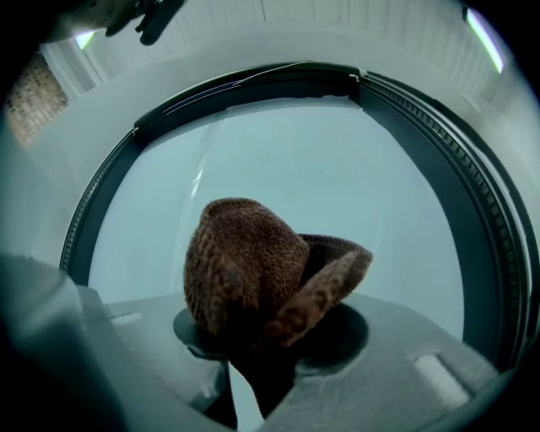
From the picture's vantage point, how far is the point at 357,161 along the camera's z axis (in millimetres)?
165

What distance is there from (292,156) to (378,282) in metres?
0.19

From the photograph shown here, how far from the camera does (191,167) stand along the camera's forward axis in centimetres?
21.4

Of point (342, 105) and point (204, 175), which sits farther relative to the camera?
point (342, 105)

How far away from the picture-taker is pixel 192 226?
0.15 metres

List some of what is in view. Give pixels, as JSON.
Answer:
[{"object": "cloth", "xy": [244, 262]}, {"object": "glass", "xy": [337, 186]}]

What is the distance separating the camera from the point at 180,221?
0.16 m

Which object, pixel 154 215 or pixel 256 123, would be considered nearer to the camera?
pixel 154 215

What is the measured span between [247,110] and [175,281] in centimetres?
43.7

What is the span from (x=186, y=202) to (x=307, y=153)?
0.20 meters

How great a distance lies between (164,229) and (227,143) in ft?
0.64

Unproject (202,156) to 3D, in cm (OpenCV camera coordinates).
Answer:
(-13.4, -11.8, 22.4)

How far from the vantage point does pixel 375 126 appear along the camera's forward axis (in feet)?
0.69

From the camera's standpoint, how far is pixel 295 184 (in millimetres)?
158

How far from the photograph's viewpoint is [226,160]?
20.3 cm

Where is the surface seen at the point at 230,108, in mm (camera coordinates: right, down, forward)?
(-132, -360, 343)

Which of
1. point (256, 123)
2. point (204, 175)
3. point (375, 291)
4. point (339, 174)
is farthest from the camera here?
point (256, 123)

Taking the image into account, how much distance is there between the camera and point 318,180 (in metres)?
0.16
